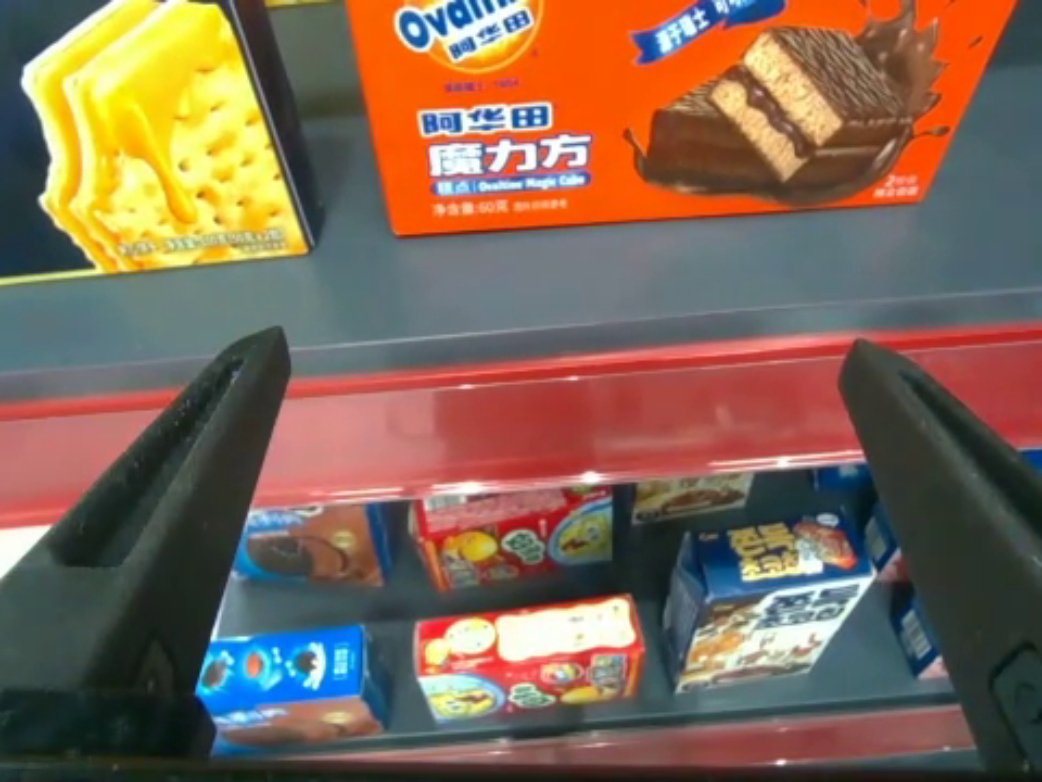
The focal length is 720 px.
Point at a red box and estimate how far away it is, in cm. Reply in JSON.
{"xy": [543, 654], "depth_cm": 43.9}
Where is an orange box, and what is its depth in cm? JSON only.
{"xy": [567, 111], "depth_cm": 19.9}
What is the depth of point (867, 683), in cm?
49.0
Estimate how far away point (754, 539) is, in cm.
41.3
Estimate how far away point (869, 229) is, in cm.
22.3
